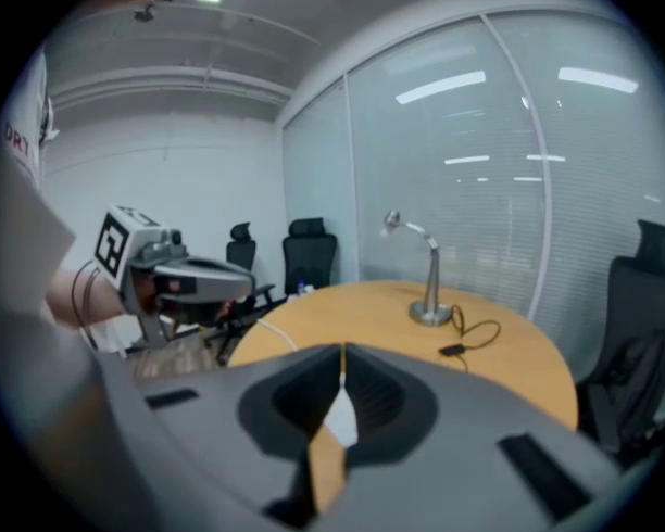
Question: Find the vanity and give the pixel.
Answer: Not in frame.

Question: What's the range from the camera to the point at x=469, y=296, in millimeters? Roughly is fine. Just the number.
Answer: 616

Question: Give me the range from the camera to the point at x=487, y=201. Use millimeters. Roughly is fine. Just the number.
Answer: 535

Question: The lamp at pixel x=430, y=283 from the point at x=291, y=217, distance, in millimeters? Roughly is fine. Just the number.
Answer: 1716

